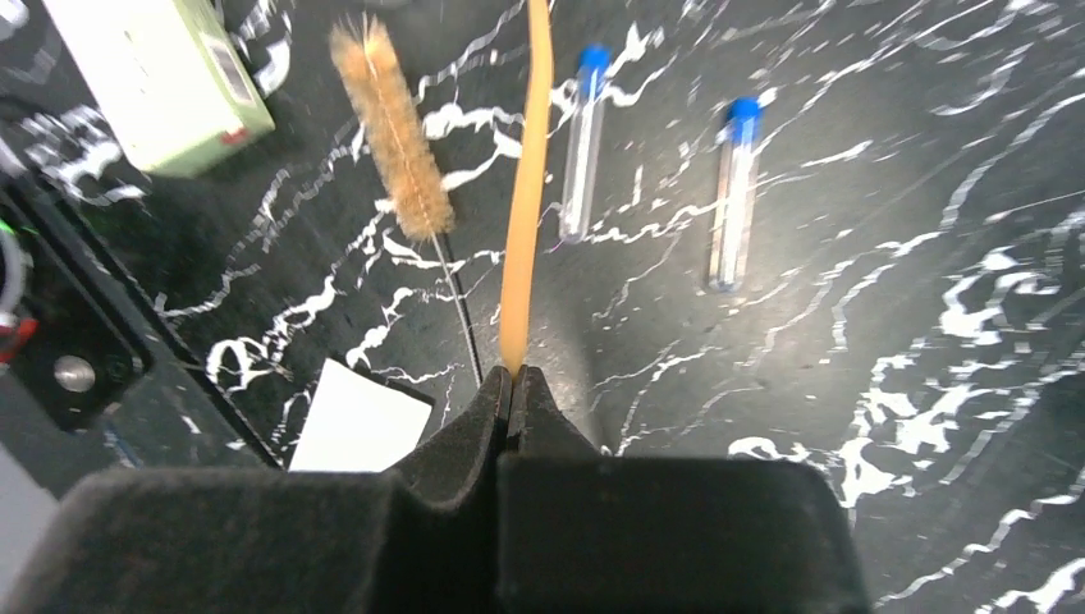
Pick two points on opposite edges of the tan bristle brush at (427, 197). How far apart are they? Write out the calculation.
Actual size ≈ 2.5 cm
Edges: (396, 210), (445, 190)
Apparent size = √((445 - 396)² + (210 - 190)²) = 53 px
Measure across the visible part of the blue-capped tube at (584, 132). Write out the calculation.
Actual size ≈ 8.6 cm
Edges: (571, 242), (596, 45)
Apparent size = √((596 - 571)² + (242 - 45)²) = 199 px
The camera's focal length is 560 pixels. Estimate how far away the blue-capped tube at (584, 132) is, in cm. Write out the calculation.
Depth = focal length × actual size / apparent size = 560 × 8.6 / 199 = 24.2 cm
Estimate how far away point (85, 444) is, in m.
0.314
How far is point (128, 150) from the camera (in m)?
0.248
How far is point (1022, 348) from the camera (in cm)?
24.5
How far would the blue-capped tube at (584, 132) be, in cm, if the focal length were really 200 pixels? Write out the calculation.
Depth = focal length × actual size / apparent size = 200 × 8.6 / 199 = 8.6 cm
